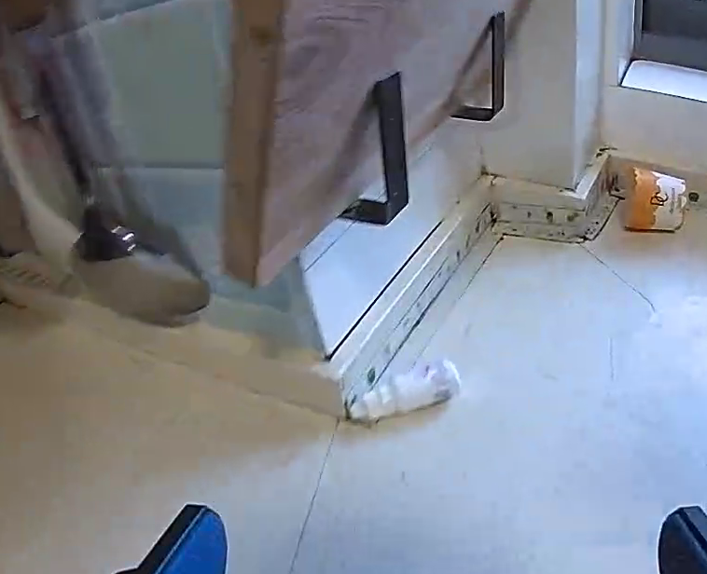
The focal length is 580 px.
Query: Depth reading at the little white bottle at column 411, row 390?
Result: The image puts the little white bottle at column 411, row 390 at a depth of 0.370 m.
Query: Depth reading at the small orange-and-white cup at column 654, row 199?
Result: The image puts the small orange-and-white cup at column 654, row 199 at a depth of 0.468 m.
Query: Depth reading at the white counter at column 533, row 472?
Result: The image puts the white counter at column 533, row 472 at a depth of 0.324 m.
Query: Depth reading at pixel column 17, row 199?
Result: The image puts pixel column 17, row 199 at a depth of 0.355 m.
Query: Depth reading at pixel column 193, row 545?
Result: The image puts pixel column 193, row 545 at a depth of 0.097 m.
